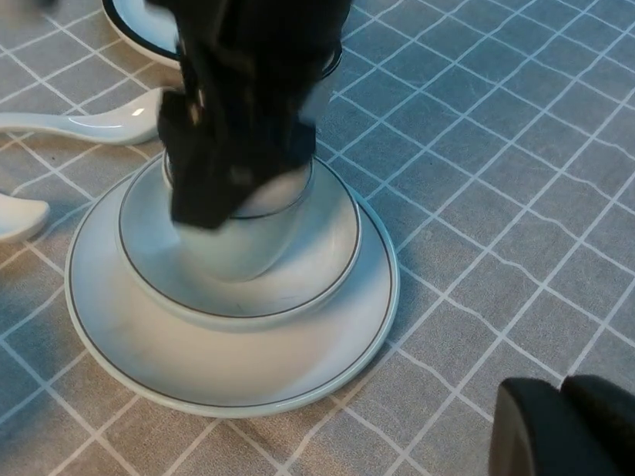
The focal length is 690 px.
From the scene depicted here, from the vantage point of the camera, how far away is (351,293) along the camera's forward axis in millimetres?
387

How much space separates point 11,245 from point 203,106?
206mm

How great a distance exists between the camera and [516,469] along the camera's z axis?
0.103 meters

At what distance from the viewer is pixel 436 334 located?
1.281 feet

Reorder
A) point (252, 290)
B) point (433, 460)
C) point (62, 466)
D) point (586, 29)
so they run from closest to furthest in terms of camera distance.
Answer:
point (62, 466)
point (433, 460)
point (252, 290)
point (586, 29)

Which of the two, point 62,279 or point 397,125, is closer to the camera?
point 62,279

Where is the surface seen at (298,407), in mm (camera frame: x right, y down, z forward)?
(-9, 83, 336)

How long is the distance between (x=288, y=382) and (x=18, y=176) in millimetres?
219

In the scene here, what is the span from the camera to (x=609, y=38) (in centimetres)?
59.7

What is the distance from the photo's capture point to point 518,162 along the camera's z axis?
489mm

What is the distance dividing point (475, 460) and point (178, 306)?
0.164m

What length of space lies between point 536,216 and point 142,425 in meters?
0.278

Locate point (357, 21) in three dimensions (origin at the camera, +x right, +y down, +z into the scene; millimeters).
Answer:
(32, -176, 576)

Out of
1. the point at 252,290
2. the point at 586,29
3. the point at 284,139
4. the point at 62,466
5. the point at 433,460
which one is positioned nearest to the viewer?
the point at 284,139

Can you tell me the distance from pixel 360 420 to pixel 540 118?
0.286m

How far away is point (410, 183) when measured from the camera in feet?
1.524

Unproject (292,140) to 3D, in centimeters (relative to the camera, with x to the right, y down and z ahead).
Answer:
(-0.9, -3.7, 26.1)

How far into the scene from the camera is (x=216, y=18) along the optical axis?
0.224 metres

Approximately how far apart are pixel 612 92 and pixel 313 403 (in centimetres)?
36.0

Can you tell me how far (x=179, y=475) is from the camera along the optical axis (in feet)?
1.057

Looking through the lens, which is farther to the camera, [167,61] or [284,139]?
[167,61]

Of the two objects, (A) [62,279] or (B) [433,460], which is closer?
(B) [433,460]

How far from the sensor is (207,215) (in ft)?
0.950
